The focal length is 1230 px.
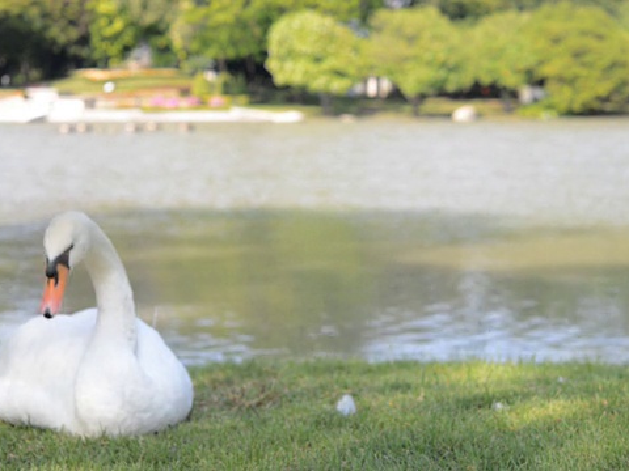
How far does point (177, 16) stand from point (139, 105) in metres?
10.1

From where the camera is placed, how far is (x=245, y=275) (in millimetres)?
12089

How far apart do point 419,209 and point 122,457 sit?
14494mm

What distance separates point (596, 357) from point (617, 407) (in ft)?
8.61

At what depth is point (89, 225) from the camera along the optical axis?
178 inches

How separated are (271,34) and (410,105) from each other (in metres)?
8.49

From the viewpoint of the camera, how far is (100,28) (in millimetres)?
69598

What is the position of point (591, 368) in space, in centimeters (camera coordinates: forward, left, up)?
(664, -149, -71)

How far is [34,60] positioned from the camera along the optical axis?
7373 cm

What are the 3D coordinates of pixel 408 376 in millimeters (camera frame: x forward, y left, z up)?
(6287, -477, -718)

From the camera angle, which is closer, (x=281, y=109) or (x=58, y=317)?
(x=58, y=317)

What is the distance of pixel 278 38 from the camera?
59538mm

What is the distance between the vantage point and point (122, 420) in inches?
181

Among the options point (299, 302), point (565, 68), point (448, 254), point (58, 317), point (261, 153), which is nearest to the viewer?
point (58, 317)

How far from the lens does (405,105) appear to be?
211 ft

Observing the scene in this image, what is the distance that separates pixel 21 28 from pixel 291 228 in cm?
5259

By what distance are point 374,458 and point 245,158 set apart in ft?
83.3

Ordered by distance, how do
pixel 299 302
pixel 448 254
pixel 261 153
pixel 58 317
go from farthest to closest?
pixel 261 153 → pixel 448 254 → pixel 299 302 → pixel 58 317

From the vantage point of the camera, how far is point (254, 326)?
945 centimetres

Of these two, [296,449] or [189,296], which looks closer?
[296,449]

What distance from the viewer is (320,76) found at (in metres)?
58.6

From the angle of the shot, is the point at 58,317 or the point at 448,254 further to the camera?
the point at 448,254

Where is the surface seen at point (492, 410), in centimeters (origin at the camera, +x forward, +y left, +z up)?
(504, -72, -71)
